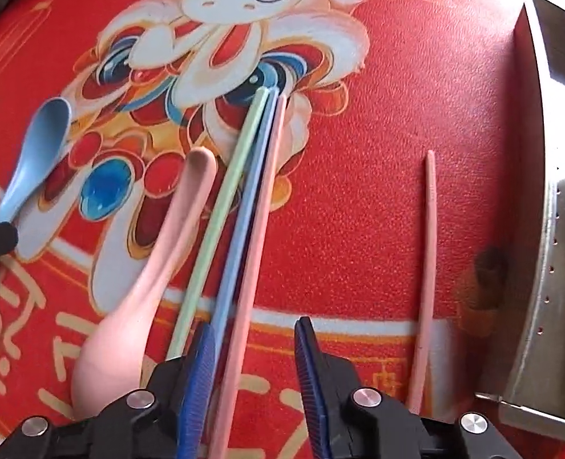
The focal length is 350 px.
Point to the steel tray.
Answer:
[538,321]

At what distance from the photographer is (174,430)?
0.218 feet

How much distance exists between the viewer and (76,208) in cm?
17.8

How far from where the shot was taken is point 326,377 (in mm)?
87

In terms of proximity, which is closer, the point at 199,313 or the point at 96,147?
the point at 199,313

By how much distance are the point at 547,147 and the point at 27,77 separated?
0.38 meters

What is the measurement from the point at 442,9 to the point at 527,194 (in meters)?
0.17

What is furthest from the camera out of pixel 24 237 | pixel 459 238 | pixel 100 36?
pixel 100 36

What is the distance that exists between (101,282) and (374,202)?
5.52 inches

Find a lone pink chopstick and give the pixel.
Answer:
(427, 270)

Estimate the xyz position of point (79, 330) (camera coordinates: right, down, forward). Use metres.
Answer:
(-0.102, 0.050, 0.153)

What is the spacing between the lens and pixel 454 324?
0.14 metres

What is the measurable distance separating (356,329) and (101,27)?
305 millimetres

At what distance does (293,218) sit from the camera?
0.536 ft

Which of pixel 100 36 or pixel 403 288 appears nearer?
pixel 403 288

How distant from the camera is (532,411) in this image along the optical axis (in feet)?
0.29

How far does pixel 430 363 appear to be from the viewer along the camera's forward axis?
0.14m

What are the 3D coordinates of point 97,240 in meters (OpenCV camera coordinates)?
(-0.097, 0.005, 0.169)

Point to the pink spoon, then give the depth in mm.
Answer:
(156,270), 153 mm

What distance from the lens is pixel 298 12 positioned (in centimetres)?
21.8
